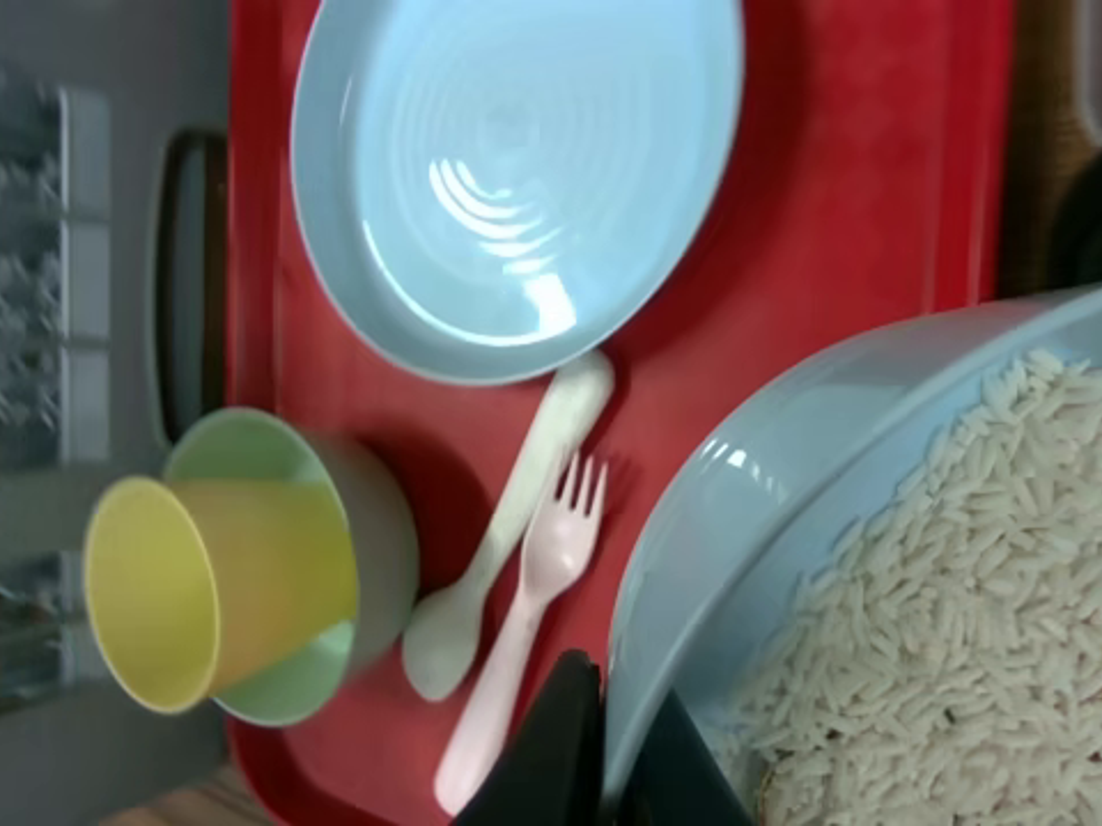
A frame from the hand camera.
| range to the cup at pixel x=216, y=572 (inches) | 8.8 |
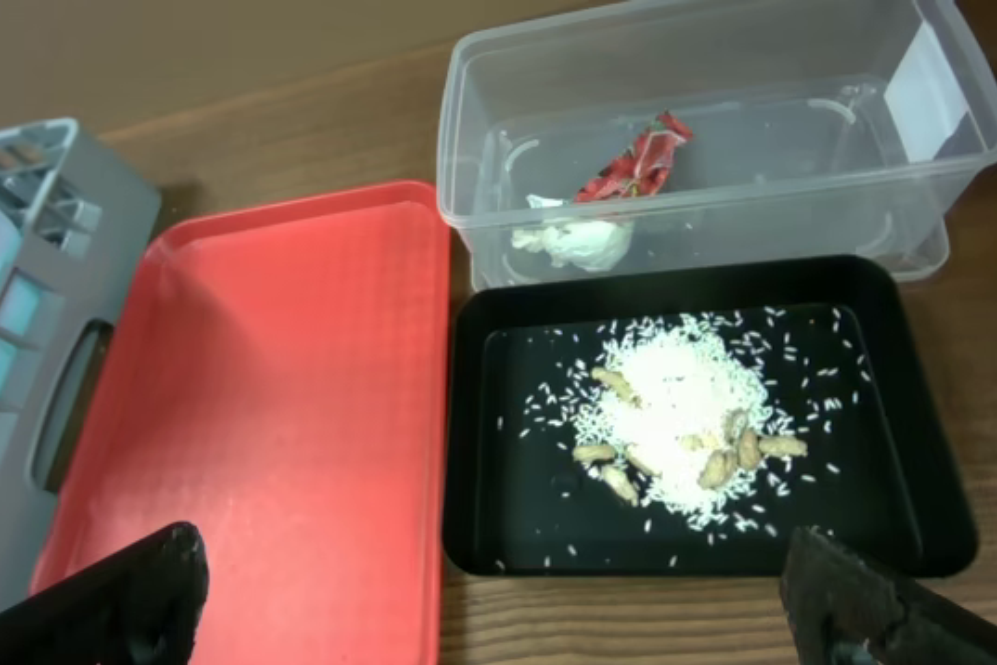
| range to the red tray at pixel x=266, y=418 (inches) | 17.7 |
